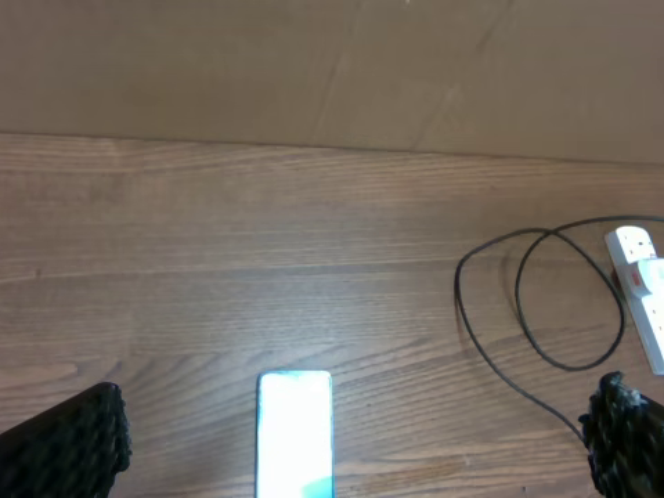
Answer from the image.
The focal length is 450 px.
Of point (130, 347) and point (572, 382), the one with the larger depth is point (572, 382).
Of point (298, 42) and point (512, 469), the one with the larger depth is point (512, 469).
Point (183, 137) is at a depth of 0.539 metres.
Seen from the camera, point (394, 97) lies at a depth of 0.519 metres.
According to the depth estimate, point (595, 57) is 0.491 metres from the camera.
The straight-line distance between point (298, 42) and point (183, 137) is 0.192 metres.
